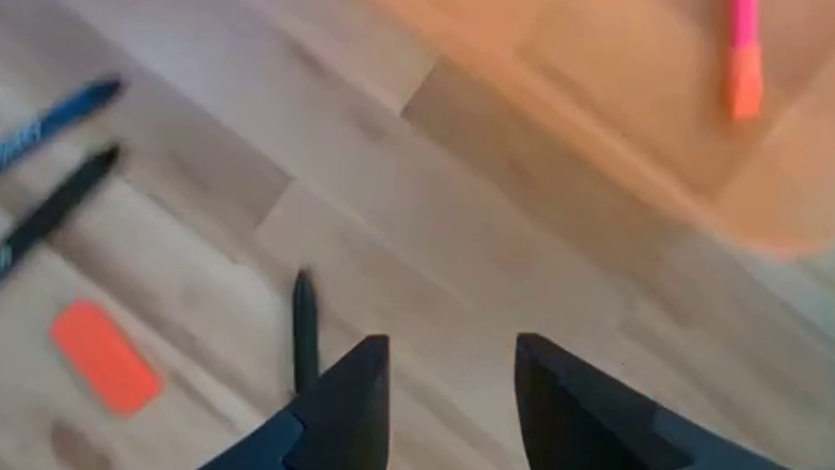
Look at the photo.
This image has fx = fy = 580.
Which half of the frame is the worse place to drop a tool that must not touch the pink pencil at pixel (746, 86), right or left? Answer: Right.
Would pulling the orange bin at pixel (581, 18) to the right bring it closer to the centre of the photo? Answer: No.
